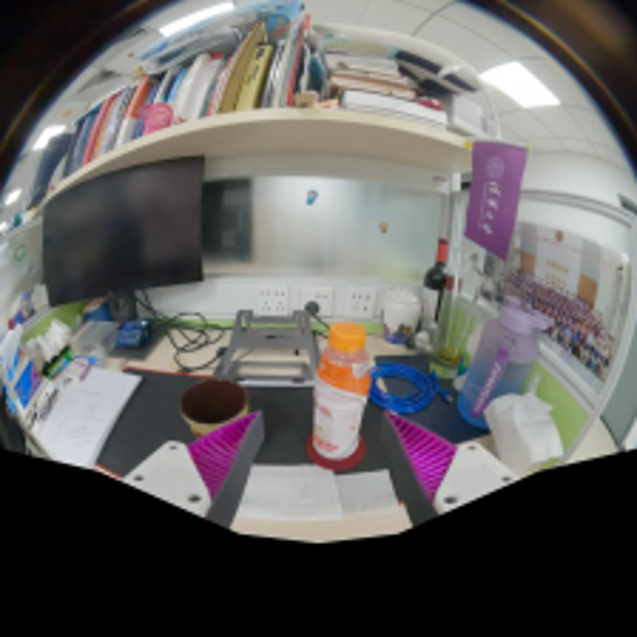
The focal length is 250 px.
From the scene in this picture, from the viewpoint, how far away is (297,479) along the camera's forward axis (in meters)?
0.274

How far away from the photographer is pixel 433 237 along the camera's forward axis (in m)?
0.628

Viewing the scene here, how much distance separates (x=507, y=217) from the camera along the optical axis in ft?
0.886

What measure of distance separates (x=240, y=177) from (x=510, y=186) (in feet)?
1.921

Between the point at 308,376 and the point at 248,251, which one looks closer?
the point at 308,376

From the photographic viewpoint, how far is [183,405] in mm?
258

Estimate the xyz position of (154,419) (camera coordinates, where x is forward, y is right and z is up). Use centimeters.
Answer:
(33.2, -28.7, -17.8)

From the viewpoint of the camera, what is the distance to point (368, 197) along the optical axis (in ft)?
1.895

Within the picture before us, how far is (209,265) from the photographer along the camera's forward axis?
0.620 meters

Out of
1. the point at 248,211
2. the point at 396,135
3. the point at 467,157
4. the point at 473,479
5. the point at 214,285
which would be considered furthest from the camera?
the point at 214,285

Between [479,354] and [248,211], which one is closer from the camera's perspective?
[479,354]

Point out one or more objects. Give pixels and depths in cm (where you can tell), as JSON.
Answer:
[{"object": "monitor", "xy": [123, 228], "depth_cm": 42.5}, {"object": "orange cap", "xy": [345, 339], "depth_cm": 24.4}, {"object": "dark cup", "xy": [211, 402], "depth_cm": 30.9}, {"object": "bottle", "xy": [339, 399], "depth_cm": 25.4}, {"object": "desk", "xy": [319, 530]}, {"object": "bookshelf", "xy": [243, 115], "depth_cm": 28.5}]

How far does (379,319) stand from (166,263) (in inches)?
22.93

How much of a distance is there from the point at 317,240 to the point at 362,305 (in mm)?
209

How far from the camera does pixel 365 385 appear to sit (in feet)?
0.850

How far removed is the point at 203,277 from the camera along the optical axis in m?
0.568

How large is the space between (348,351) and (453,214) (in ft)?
1.829

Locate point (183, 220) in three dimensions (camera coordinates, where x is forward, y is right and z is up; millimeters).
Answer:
(490, -323, 228)
